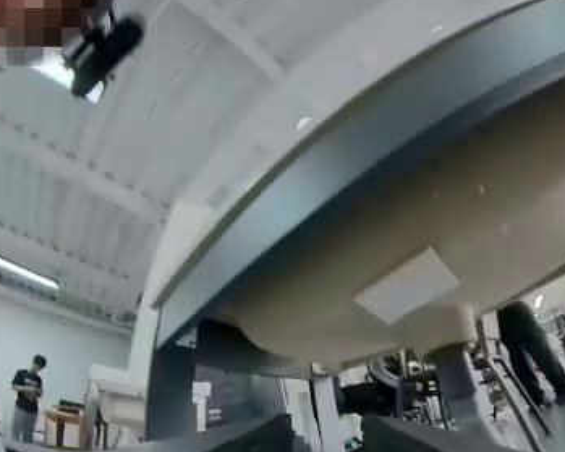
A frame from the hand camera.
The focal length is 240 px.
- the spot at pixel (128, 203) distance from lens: 2.60m
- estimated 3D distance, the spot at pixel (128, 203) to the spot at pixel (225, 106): 1.43m
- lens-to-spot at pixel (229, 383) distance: 1.32m
